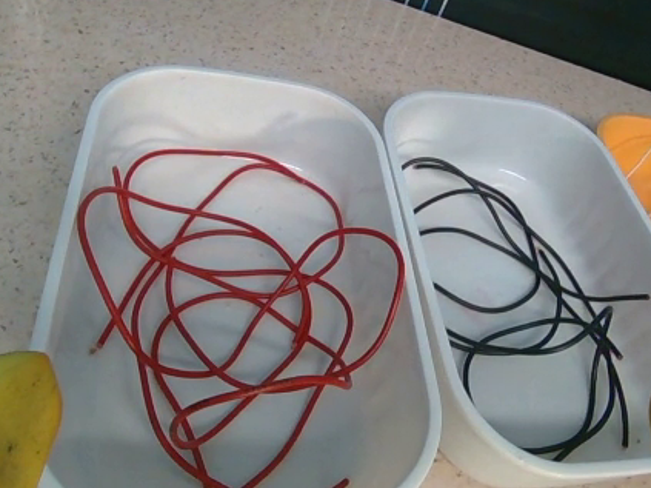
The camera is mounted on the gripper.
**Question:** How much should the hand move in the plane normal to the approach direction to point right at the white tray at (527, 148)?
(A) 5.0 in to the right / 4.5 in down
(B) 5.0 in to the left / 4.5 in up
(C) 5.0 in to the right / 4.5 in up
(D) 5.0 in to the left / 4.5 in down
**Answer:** (A)

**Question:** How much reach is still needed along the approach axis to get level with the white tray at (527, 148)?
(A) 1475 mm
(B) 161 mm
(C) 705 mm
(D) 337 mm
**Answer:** (D)

